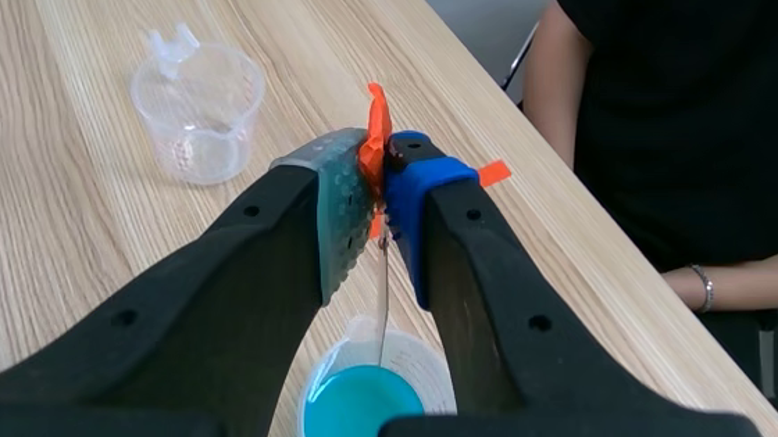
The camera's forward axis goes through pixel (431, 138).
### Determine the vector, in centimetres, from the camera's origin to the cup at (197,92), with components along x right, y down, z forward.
(-20.1, -4.0, 46.7)

